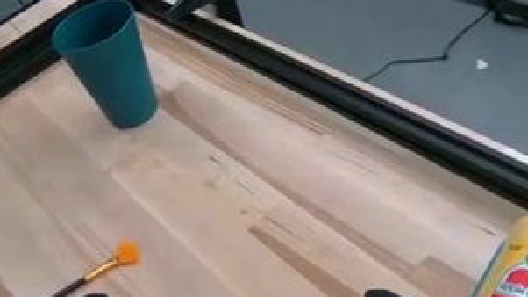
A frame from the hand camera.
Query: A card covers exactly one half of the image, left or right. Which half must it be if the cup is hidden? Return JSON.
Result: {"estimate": "left"}
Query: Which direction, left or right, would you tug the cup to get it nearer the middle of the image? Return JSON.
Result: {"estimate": "right"}
